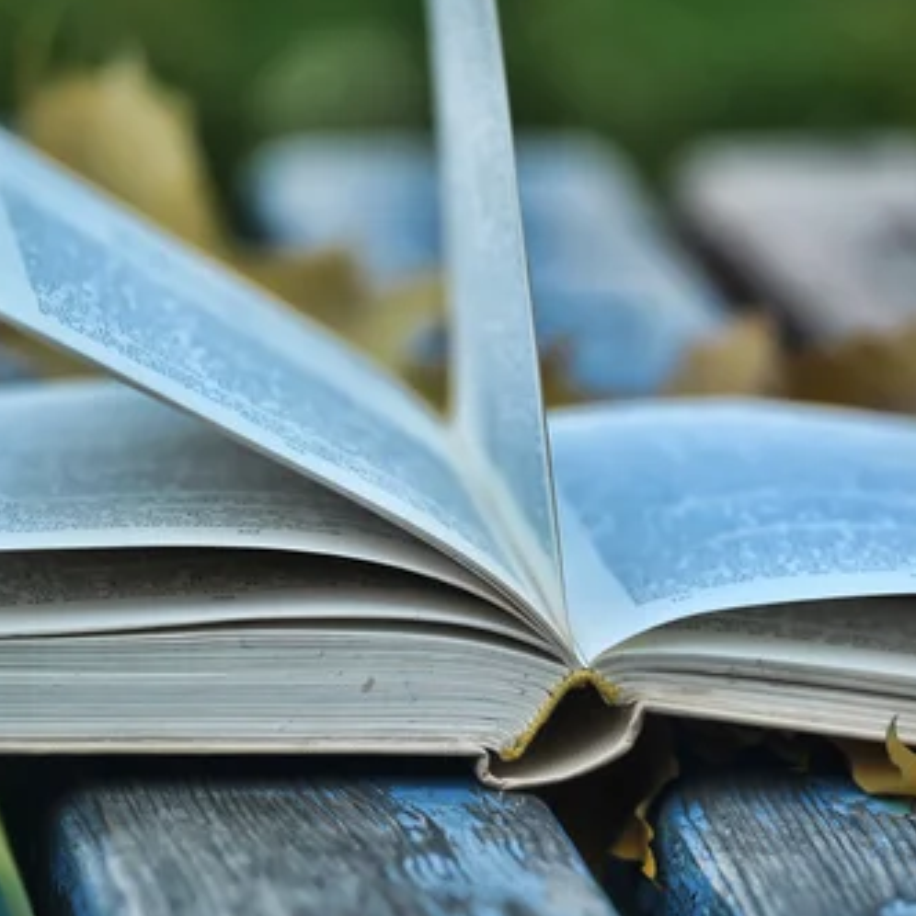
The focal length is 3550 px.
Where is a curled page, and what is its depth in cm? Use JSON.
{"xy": [92, 481], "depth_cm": 67.1}
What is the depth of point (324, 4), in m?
1.227
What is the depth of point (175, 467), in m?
0.677
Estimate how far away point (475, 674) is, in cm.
65.1
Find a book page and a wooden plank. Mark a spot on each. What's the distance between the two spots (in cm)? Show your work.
Book page: pixel (106, 580), depth: about 65.6 cm
Wooden plank: pixel (566, 227), depth: about 96.2 cm
Offset in the image plane: about 13.2 cm
Depth offset = 96.2 - 65.6 = 30.6 cm
Total distance = sqrt(offset in the image plane^2 + depth offset^2) = sqrt(13.2^2 + 30.6^2) = 33.3 cm
